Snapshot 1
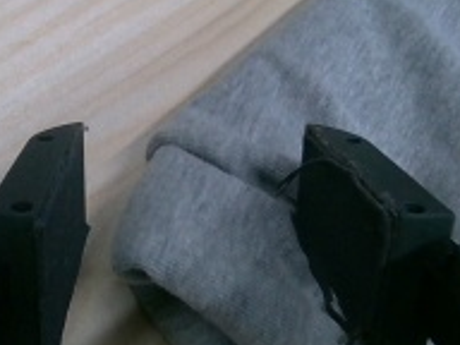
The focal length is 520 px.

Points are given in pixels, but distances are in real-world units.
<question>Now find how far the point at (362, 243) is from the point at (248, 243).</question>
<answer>Straight line: 1.7 cm.</answer>
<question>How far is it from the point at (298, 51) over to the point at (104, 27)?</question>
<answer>Approximately 5.3 cm.</answer>
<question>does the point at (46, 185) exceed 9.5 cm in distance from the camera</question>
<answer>no</answer>
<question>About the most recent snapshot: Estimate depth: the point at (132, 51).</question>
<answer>I'd say 13.9 cm.</answer>
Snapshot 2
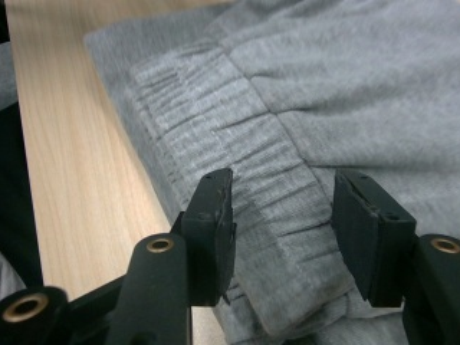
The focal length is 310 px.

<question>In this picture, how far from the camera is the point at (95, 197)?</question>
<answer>It's about 16.3 cm away.</answer>
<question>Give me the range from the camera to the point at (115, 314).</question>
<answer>Approximately 5.2 cm.</answer>
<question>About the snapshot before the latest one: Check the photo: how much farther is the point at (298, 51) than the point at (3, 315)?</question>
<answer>The gap is 5.8 cm.</answer>
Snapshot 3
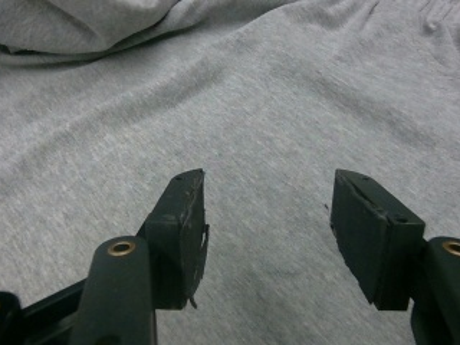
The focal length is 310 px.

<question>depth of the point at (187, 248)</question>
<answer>7.7 cm, roughly.</answer>
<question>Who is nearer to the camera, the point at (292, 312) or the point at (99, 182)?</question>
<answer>The point at (292, 312) is closer to the camera.</answer>
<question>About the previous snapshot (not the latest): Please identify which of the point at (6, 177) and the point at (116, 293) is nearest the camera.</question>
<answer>Pretty sure it's the point at (116, 293).</answer>
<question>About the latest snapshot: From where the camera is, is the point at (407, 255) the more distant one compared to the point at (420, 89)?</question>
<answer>no</answer>
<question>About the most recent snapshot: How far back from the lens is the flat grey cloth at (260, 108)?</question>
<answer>Approximately 19.5 cm.</answer>
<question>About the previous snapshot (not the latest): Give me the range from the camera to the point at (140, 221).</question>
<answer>15.1 cm from the camera.</answer>
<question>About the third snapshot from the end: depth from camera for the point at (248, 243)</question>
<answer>It's 8.6 cm away.</answer>
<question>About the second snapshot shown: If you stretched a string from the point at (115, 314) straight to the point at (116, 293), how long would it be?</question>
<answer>The distance is about 1.6 cm.</answer>
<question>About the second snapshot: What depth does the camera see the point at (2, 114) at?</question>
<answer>Maybe 27.2 cm.</answer>
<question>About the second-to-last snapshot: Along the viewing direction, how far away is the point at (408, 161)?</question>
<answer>Roughly 12.3 cm from the viewpoint.</answer>
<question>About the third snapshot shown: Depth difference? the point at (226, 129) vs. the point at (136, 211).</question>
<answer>2.6 cm more distance.</answer>
